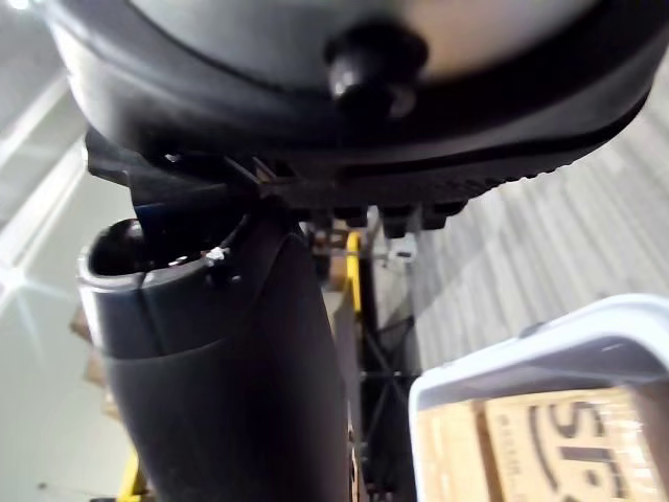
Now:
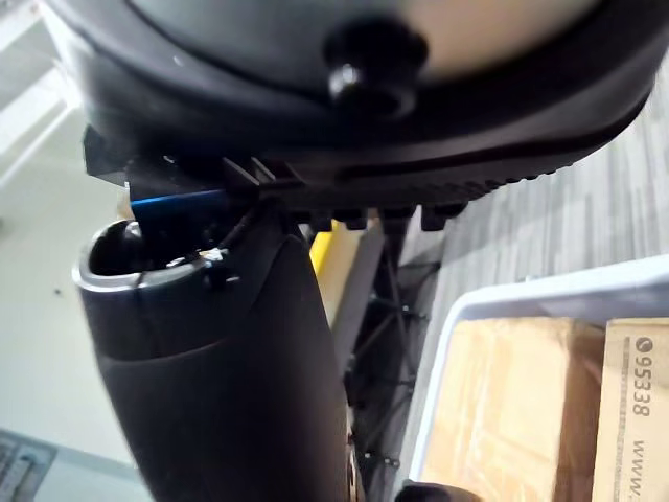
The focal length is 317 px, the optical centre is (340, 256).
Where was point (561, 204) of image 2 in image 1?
[483, 244]
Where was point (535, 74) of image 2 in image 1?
on the gripper
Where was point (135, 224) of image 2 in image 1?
on the gripper
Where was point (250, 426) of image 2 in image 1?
on the gripper
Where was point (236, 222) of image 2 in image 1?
on the gripper
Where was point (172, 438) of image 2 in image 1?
on the gripper
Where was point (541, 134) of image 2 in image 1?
on the gripper
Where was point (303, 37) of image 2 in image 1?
on the gripper
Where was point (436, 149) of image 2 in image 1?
on the gripper
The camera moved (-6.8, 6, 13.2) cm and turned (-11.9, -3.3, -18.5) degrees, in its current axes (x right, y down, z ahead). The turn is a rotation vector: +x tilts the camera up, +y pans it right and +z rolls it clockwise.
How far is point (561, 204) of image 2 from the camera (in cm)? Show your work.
Same point in image 1: (483, 244)
Lens distortion: small
Corrected for the turn = (483, 244) rotated by (11.9, 3.3, 18.5) degrees = (515, 228)
Parallax in x = 515 - 561 = -46 px
Pixels from centre = 515 - 340 = 175 px
Depth = (focal length * move right - pixels from centre * move ahead) / parallax = (317 * (-6.8) - 175 * 13.2) / (-46) = (-2155.6 - 2310) / (-46) = -4465.6 / (-46) = 97.1 cm
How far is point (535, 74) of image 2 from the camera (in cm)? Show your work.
Same point in image 1: it moves with the camera, so can't triangulate
Estimated depth: about 5.3 cm
